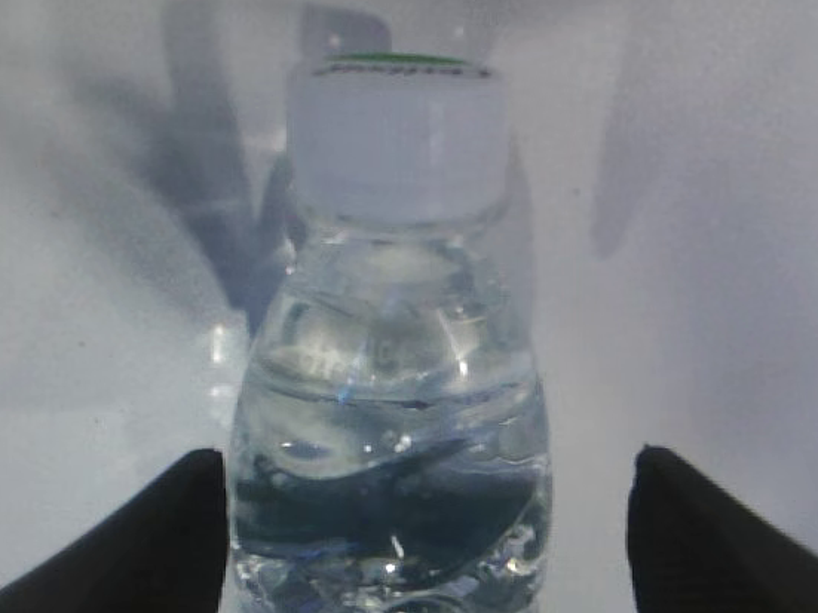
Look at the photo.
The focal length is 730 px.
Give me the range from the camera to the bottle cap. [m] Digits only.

0.092

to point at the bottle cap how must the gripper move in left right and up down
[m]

0.005 to the left, then 0.060 up

